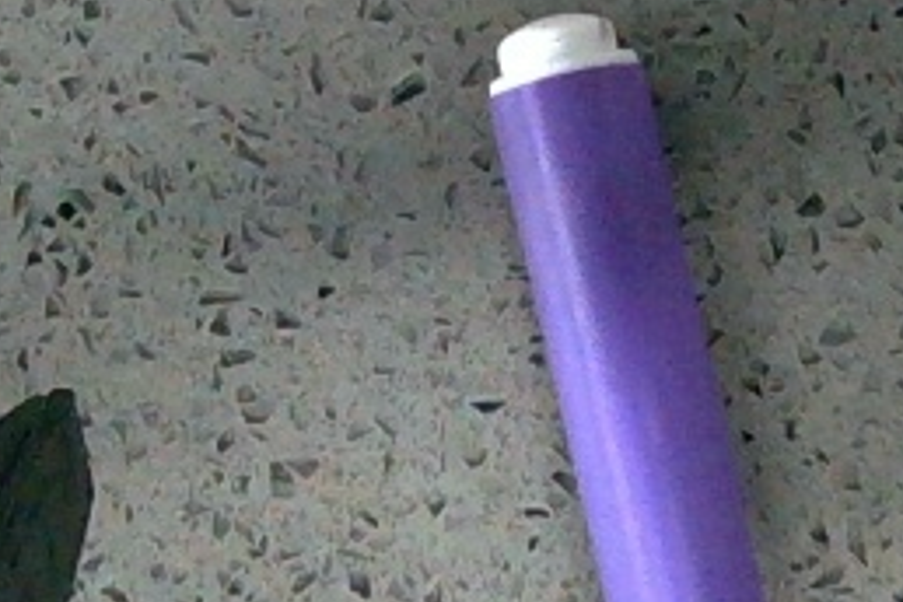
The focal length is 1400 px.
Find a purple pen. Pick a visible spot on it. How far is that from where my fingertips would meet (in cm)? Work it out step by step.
Where the fingertips would meet: pixel (625, 454), depth ≈ 10.2 cm
Purple pen: pixel (579, 131), depth ≈ 13.2 cm
Forward = object depth − fingertip depth = 13.2 − 10.2 = 3.0 cm
Right of the fingertips ≈ -0.2 cm
Down from the fingertips ≈ -2.4 cm
Total distance = √(forward² + right² + down²) = √(3.0² + (-0.2)² + (-2.4)²) = 3.8 cm
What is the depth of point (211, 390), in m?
0.147
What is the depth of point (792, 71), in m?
0.144
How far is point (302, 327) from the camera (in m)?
0.146
